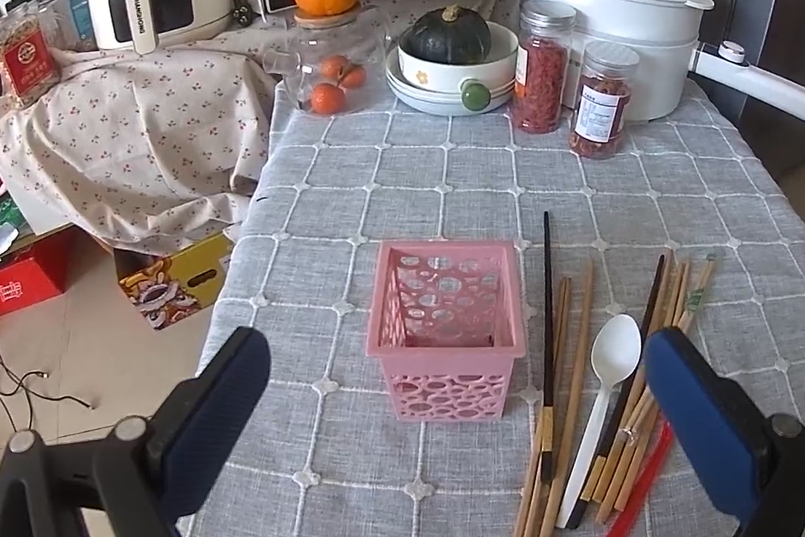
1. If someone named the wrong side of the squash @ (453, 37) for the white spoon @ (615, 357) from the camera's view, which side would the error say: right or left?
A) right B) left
B
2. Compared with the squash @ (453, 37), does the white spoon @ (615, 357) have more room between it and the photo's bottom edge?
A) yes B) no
B
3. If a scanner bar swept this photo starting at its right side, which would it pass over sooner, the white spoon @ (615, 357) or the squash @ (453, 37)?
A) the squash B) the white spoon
B
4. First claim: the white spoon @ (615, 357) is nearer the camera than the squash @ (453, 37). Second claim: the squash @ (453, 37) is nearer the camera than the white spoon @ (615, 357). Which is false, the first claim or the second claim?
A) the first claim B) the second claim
B
